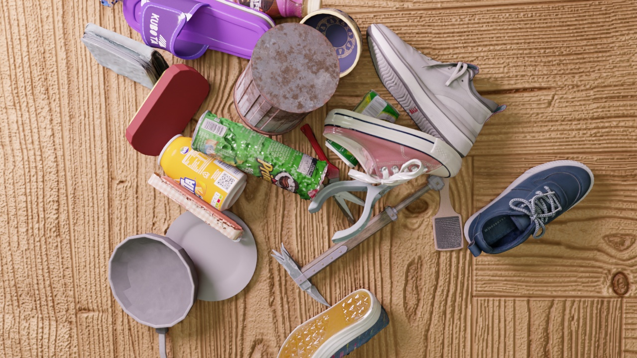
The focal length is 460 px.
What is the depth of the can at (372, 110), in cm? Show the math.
Opposite edges: (386, 101), (337, 156)
Physical span across the view ≈ 12.4 cm
Span in pixels = √((386 − 337)² + (156 − 101)²) = 74 px
Depth = focal length × physical span ÷ span in pixels = 460 × 12.4 ÷ 74 = 77.1 cm
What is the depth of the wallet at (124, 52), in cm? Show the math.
Opposite edges: (82, 35), (162, 73)
Physical span across the view ≈ 15.2 cm
Span in pixels = √((162 − 82)² + (73 − 35)²) = 89 px
Depth = focal length × physical span ÷ span in pixels = 460 × 15.2 ÷ 89 = 78.6 cm
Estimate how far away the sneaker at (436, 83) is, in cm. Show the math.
Opposite edges: (366, 29), (483, 125)
Physical span across the view ≈ 24.7 cm
Span in pixels = √((483 − 366)² + (125 − 29)²) = 151 px
Depth = focal length × physical span ÷ span in pixels = 460 × 24.7 ÷ 151 = 75.2 cm
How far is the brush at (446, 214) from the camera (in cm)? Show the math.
Opposite edges: (444, 178), (449, 250)
Physical span across the view ≈ 12.6 cm
Span in pixels = √((449 − 444)² + (250 − 178)²) = 72 px
Depth = focal length × physical span ÷ span in pixels = 460 × 12.6 ÷ 72 = 80.5 cm
